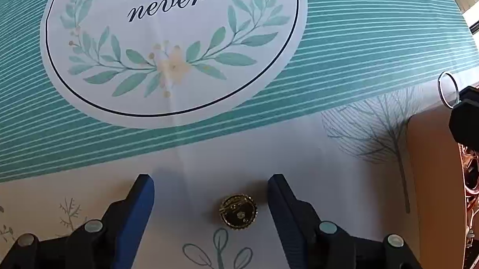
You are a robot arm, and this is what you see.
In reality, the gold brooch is 2.0 cm wide.
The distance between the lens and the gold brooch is 11.9 cm.
